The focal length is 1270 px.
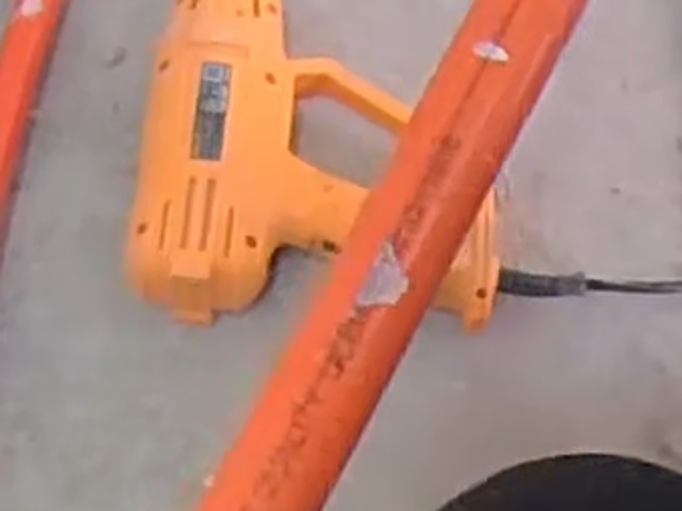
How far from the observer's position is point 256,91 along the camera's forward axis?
677 mm

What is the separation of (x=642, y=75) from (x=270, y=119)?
22.7 centimetres

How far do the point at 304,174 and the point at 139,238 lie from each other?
92 millimetres

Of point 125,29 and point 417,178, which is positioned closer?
point 417,178

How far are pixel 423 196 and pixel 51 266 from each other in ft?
1.490

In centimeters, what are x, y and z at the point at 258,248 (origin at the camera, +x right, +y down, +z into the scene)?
(-4.2, -0.4, 64.7)

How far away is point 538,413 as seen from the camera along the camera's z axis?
2.166 ft

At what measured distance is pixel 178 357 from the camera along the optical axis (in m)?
0.676

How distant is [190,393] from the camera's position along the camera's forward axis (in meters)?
0.670

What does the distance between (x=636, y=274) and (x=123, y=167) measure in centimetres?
29.5

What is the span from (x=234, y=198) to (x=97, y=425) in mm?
140

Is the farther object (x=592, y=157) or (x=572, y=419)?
(x=592, y=157)

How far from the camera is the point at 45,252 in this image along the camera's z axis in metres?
0.701

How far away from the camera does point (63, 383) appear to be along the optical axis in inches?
26.55

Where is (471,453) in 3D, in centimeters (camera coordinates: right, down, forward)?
(6.7, 10.1, 64.4)

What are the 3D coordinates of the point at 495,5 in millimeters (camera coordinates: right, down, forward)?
(36, -59, 297)

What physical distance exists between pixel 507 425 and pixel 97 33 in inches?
13.59

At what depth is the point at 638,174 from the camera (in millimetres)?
721

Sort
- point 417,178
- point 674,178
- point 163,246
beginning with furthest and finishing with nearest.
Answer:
point 674,178, point 163,246, point 417,178

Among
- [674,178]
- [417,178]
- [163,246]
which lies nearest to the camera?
[417,178]

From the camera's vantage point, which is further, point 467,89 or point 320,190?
point 320,190

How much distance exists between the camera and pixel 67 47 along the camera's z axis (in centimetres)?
77.7

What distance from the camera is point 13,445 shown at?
0.664 m
